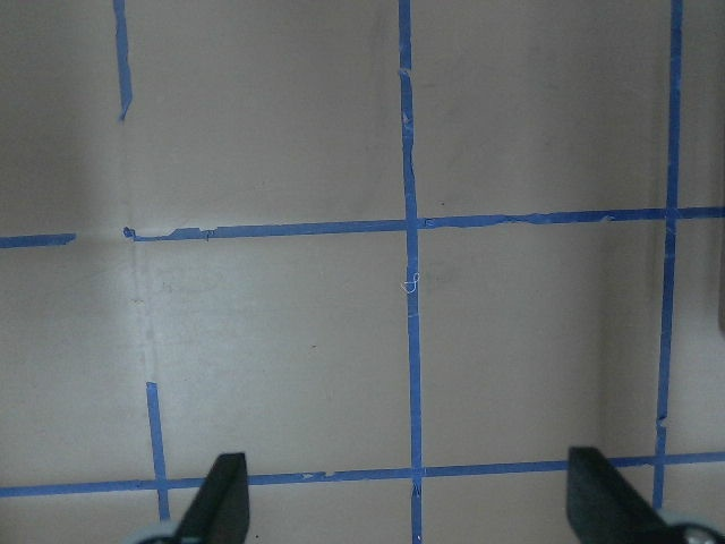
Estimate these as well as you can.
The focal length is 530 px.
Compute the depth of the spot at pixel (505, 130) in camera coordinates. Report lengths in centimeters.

46.6 centimeters

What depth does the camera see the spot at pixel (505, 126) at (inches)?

18.3 inches

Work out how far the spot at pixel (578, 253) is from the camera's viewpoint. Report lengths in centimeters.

48.2 centimeters

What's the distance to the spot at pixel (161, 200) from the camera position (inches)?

18.4 inches

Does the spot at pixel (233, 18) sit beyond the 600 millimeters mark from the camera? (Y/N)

N

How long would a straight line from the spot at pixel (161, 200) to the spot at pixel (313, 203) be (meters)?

0.134 meters

